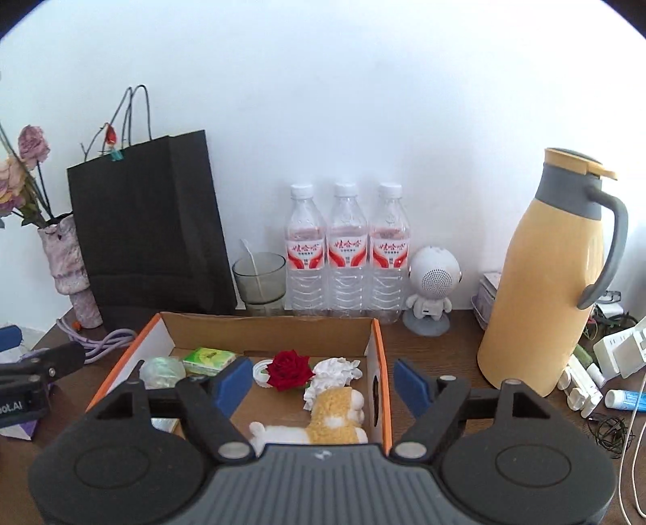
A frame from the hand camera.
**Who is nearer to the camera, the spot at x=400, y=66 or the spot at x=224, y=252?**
The spot at x=400, y=66, by the look of it.

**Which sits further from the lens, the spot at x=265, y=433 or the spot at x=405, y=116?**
The spot at x=405, y=116 is further.

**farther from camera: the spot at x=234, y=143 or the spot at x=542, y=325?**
My answer is the spot at x=234, y=143.

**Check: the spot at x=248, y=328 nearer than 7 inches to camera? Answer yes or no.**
No

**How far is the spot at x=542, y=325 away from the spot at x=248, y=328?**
15.2 inches

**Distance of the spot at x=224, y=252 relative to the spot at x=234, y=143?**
Roughly 7.3 inches.

